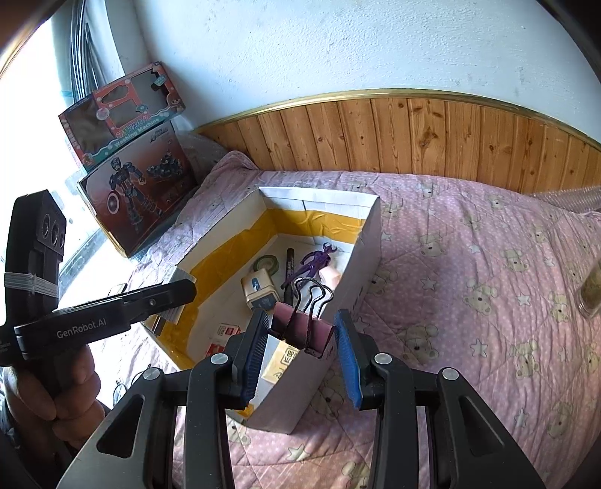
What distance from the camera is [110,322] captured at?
0.284 ft

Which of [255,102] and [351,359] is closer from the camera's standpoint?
[351,359]

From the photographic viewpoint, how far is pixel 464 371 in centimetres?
20.3

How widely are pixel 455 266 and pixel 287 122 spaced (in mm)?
581

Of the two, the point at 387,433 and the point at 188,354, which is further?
the point at 188,354

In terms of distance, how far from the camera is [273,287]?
0.331m

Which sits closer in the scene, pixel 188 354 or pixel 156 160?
pixel 188 354

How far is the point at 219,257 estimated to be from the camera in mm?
361

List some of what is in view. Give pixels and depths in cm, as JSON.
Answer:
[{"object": "wood-panelled wall", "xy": [413, 131], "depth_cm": 45.7}, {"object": "dark red binder clip", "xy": [306, 327], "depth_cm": 11.2}, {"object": "pink quilted bed", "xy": [469, 282], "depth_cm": 28.5}]

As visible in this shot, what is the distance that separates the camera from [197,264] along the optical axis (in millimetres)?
326

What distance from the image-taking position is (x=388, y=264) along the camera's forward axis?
0.359m

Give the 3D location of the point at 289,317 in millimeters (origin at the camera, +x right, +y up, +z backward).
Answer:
(-6, -32, -115)

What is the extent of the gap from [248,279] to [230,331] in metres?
0.085

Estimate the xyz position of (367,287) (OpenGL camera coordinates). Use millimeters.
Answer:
(95, -46, -319)

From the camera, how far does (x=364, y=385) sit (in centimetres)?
6.9

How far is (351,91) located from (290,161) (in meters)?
0.312

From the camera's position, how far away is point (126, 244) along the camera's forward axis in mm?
626

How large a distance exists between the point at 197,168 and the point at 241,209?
61.8cm
